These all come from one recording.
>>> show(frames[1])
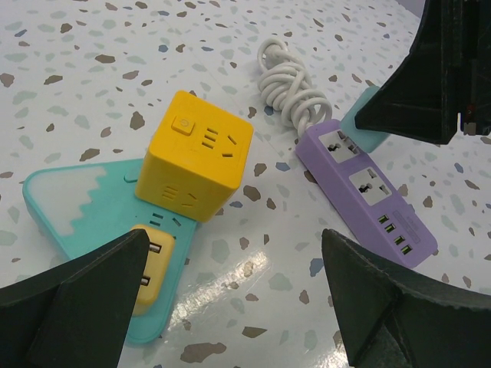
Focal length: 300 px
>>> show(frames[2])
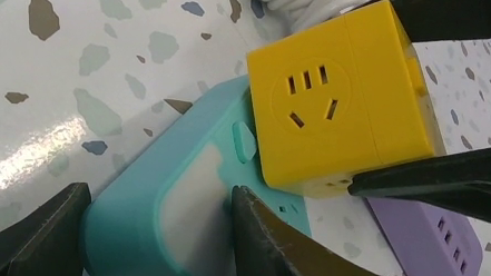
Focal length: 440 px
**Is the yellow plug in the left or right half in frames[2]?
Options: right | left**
right

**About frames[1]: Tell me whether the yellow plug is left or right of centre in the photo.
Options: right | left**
left

